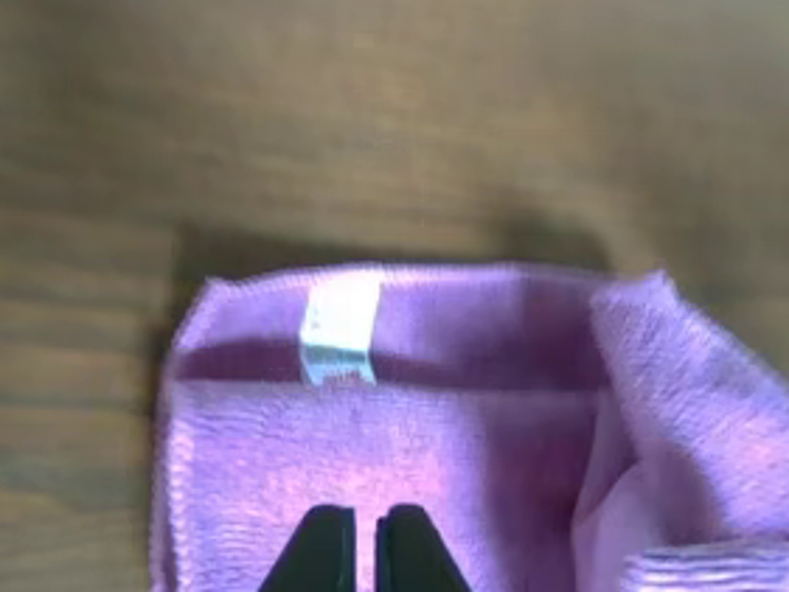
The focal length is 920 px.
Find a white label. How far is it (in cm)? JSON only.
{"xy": [341, 298], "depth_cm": 24.5}
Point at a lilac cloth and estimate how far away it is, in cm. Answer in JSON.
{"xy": [647, 492], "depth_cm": 20.5}
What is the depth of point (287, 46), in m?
0.265
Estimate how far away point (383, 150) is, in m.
0.272
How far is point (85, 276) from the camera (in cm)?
22.0
